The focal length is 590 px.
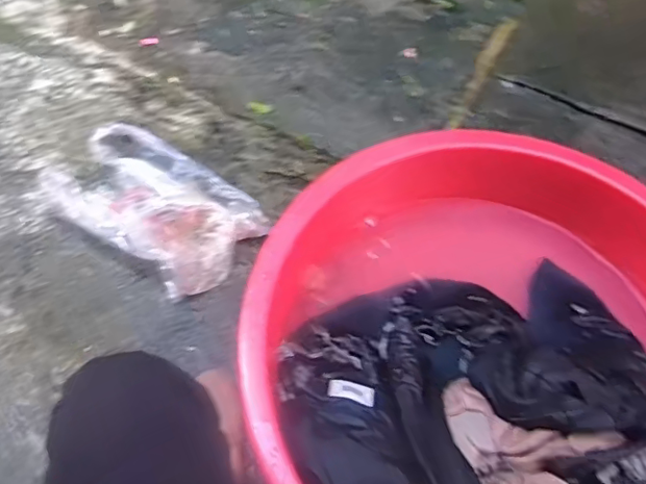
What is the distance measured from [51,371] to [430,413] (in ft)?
1.79

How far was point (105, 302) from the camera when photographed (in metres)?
0.88

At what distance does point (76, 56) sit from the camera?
1140mm

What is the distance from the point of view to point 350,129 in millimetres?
1222

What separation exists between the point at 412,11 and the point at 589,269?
2.207ft

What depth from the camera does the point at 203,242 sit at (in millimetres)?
951

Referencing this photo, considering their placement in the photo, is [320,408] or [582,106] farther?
[582,106]

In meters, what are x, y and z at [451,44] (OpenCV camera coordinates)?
(0.256, -0.406, 1.290)

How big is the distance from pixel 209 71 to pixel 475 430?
85.4cm

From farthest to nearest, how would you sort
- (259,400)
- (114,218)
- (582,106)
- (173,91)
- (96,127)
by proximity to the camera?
(582,106)
(173,91)
(96,127)
(114,218)
(259,400)

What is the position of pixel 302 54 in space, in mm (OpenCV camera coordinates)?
(-49, -394, 1269)

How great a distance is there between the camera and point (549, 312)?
0.91 m

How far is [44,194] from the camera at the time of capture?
0.94 metres

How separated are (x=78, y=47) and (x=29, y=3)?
16.7 centimetres

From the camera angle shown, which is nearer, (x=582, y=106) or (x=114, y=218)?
(x=114, y=218)

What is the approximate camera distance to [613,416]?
812 mm

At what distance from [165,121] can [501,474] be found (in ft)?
2.59

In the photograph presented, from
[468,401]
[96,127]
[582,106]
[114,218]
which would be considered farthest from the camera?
[582,106]

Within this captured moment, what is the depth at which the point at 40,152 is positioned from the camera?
1.00 metres

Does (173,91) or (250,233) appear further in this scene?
(173,91)

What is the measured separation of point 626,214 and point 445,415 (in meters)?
0.40

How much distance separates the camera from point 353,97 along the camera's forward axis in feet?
4.09

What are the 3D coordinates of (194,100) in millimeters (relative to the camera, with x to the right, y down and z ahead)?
(-252, -274, 1128)
